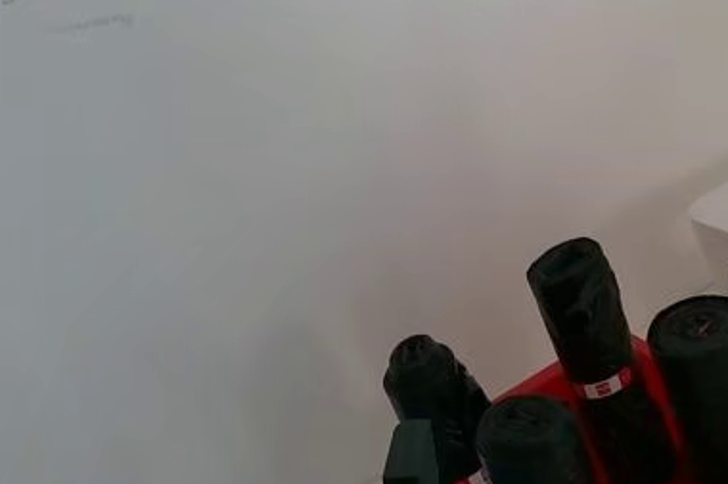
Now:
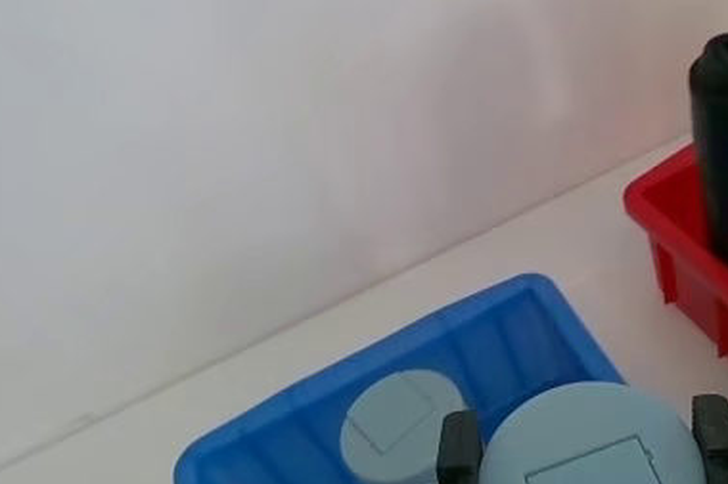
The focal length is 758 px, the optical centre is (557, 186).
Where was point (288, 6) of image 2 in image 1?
[107, 336]
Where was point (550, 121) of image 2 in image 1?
[364, 410]
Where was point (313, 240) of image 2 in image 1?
out of view
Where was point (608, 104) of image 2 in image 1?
hidden
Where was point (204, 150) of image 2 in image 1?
[27, 465]
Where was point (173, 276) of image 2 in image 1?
out of view
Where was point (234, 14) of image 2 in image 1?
[59, 347]
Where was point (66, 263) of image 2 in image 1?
out of view
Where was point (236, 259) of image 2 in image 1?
out of view
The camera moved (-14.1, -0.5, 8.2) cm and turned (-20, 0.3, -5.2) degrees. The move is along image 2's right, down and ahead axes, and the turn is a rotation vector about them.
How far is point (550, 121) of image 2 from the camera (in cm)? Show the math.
In image 1: (364, 410)
Lens distortion: small
Without the rotation = (364, 410) rotated by (20, -0.3, 5.2) degrees = (360, 122)
Shift in x = 360 - 550 = -190 px
Pixels from centre = 360 - 557 = -197 px
Depth = (focal length * move right - pixels from centre * move ahead) / shift = (758 * (-14.1) - (-197) * 8.2) / (-190) = (-10687.8 - (-1615.4)) / (-190) = -9072.4 / (-190) = 47.7 cm
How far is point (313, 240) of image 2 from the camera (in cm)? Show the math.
In image 1: out of view, so can't triangulate
Depth ~ 43.4 cm
